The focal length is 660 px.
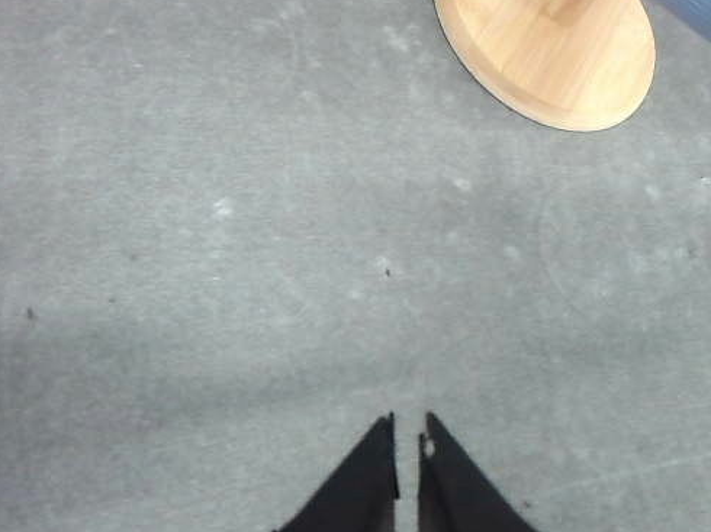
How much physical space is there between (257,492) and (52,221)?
13.5 centimetres

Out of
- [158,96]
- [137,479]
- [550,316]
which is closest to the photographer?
[137,479]

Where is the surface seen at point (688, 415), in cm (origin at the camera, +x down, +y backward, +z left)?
(7.8, -33.3, -17.4)

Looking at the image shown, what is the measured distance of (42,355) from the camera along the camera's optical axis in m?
0.26

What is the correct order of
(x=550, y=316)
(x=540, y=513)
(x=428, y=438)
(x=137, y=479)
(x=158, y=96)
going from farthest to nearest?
(x=550, y=316), (x=158, y=96), (x=540, y=513), (x=137, y=479), (x=428, y=438)

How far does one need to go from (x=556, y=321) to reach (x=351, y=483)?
0.25 meters

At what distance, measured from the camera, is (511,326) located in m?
0.32

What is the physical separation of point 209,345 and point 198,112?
0.11m

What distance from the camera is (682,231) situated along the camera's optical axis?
382 mm

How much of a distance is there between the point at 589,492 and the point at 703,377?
0.10m

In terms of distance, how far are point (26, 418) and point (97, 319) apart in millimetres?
43

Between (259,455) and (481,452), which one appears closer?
(259,455)

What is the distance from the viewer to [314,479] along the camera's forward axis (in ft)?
0.88

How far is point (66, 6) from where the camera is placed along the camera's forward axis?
0.31 m

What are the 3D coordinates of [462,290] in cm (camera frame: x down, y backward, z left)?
(1.2, -32.1, -5.2)

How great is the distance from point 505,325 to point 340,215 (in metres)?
0.10

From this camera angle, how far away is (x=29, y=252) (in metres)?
0.27

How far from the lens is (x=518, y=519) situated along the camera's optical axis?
0.287 feet

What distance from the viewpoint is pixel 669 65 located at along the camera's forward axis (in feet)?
1.43

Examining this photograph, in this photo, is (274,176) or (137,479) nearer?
(137,479)

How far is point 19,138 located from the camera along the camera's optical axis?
28.4cm

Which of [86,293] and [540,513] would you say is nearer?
[86,293]

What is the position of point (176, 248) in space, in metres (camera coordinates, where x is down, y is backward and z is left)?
(-0.007, -0.286, 0.075)
